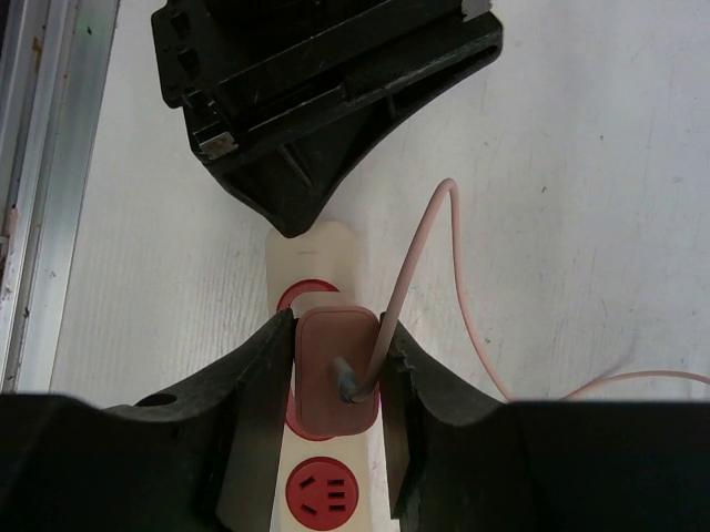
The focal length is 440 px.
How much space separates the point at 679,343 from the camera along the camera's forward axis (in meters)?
0.253

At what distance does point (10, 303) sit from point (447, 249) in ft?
0.850

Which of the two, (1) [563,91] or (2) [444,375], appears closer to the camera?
(2) [444,375]

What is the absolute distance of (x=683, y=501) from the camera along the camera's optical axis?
30mm

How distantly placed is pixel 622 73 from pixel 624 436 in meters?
0.295

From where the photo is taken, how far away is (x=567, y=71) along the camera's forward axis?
25.7 cm

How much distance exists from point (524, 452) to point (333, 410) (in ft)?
0.354

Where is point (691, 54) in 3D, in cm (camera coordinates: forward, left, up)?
(25.8, -20.1, 13.0)

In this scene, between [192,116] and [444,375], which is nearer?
[444,375]

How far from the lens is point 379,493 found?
9.77 inches

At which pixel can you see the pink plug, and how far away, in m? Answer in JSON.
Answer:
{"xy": [330, 366], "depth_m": 0.135}

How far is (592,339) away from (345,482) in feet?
0.533

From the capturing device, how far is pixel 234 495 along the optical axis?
3.08 inches

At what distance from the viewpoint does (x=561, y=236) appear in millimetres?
254

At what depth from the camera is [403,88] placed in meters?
0.131

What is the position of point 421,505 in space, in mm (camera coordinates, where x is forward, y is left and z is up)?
(72, -11, -39)

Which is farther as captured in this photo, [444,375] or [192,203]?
[192,203]

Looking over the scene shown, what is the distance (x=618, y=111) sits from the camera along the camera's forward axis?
0.841 feet
